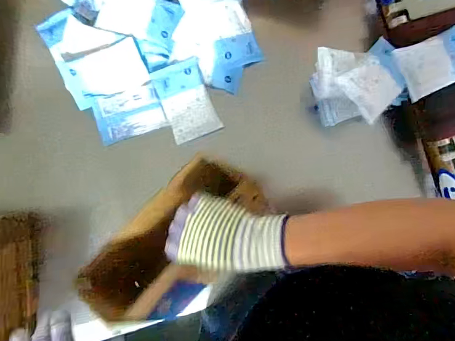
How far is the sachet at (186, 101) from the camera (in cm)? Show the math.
Opposite edges: (171, 64), (201, 137)
Actual size ≈ 13.8 cm
Size in pixels = √((201 - 171)² + (137 - 64)²) = 79 px
Focal length ≈ 360 px
Depth = focal length · actual size / size in pixels = 360 · 13.8 / 79 = 62.9 cm
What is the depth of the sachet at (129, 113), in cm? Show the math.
Opposite edges: (96, 124), (161, 105)
Actual size ≈ 12.0 cm
Size in pixels = √((161 - 96)² + (124 - 105)²) = 68 px
Depth = focal length · actual size / size in pixels = 360 · 12.0 / 68 = 63.5 cm
